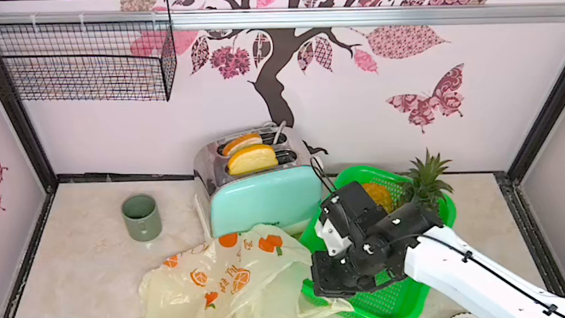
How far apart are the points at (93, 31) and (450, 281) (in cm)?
78.4
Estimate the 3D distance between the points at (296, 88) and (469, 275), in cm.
67.6
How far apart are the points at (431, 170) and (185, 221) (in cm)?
55.1
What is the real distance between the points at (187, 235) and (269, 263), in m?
0.272
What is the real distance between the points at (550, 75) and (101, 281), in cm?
107.6
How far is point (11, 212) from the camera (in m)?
1.079
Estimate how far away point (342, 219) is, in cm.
68.1
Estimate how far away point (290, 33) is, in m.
0.993
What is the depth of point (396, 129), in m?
1.175
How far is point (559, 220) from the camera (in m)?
1.117
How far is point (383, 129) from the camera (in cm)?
118.3
